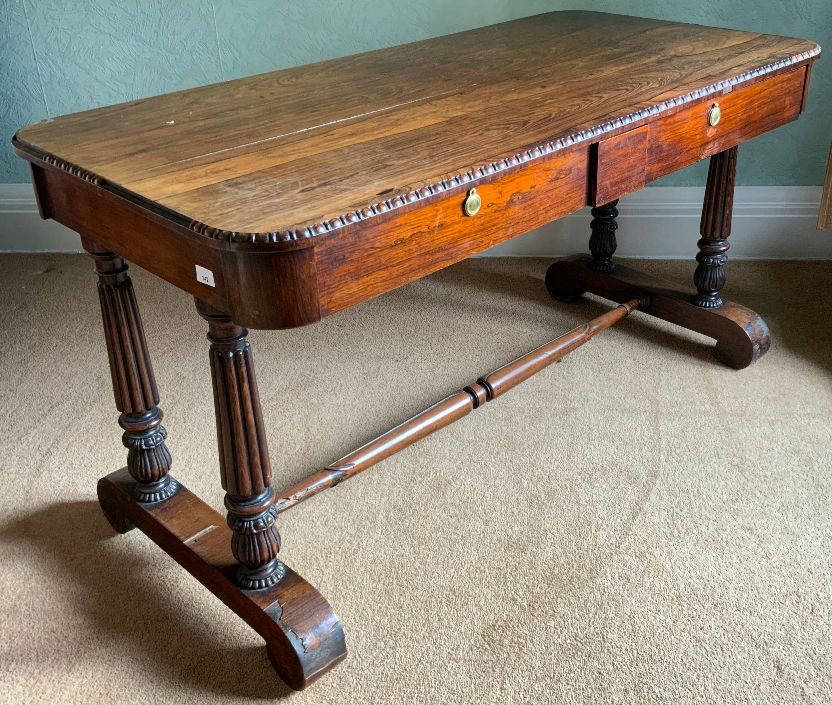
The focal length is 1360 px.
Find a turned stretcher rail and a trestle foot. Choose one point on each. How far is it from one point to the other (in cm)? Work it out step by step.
Turned stretcher rail: at (454, 407), depth ≈ 269.5 cm
Trestle foot: at (218, 567), depth ≈ 235.5 cm
Gap across the image ≈ 49.5 cm
Depth gap = 269.5 - 235.5 = 34.0 cm
Straight-line distance = √(gap across the image² + depth gap²) = √(49.5² + 34.0²) = 60.1 cm
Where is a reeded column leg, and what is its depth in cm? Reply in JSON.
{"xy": [243, 454], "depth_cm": 220.5}
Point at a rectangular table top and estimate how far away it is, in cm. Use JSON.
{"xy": [399, 117], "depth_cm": 233.9}
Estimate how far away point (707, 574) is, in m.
2.481
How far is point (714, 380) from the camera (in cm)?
307.5
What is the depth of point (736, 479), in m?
2.727
